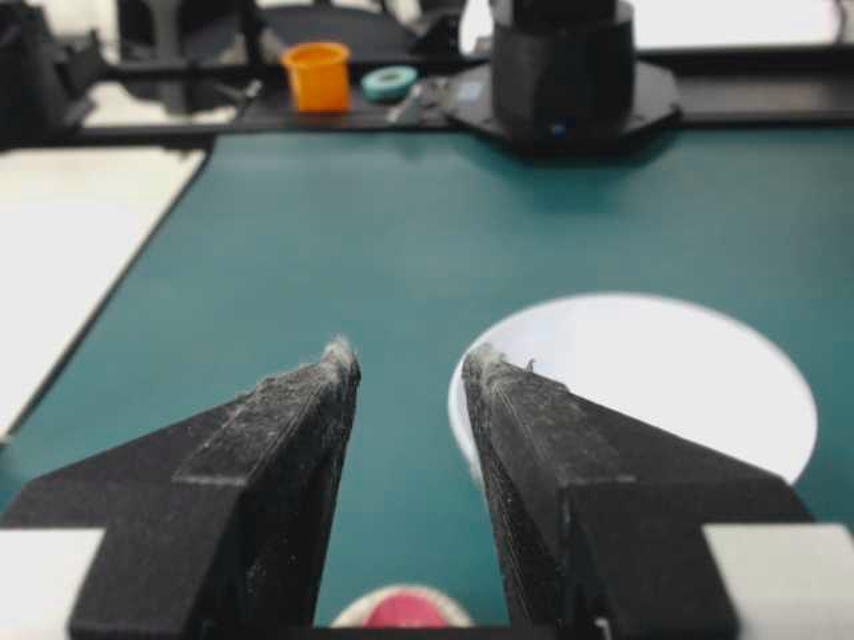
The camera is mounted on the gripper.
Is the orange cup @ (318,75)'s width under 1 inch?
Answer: No.
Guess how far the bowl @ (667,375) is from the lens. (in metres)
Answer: 0.443 metres.
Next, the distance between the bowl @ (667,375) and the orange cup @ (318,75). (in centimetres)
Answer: 51.0 centimetres.
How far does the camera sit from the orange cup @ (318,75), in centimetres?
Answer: 81.8 centimetres.
